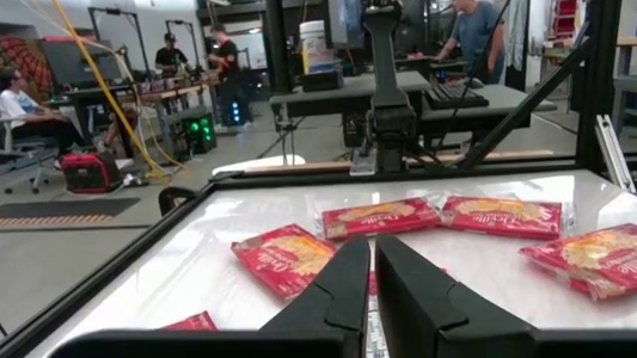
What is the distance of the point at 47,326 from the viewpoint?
0.413 m

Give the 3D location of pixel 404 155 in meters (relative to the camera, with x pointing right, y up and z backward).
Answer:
(0.174, 0.047, -0.775)

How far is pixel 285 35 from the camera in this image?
120.7cm

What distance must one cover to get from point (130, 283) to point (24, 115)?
4.475 meters

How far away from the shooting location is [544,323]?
1.101ft

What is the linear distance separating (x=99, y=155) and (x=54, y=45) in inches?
56.94

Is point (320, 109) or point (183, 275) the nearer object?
point (183, 275)

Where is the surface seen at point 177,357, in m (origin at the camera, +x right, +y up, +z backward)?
(-0.013, -0.016, -0.035)

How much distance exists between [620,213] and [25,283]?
2.913 m

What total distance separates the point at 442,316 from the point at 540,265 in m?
0.434

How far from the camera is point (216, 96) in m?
5.359

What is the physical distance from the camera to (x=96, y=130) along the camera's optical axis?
430.4 centimetres

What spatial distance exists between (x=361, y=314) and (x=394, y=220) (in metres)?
0.498

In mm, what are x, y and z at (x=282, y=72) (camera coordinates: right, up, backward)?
(-110, 331, -1217)

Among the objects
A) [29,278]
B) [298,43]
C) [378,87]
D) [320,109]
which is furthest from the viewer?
[29,278]

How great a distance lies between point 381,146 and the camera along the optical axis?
0.754 meters

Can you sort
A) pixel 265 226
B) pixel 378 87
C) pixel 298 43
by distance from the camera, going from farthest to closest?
pixel 298 43 > pixel 378 87 > pixel 265 226

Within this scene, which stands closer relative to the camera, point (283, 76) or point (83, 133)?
point (283, 76)

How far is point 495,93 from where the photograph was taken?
124.9cm

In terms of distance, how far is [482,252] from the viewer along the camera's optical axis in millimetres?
466

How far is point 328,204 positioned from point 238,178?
0.259m

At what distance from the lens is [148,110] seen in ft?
15.757

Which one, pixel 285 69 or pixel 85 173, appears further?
pixel 85 173
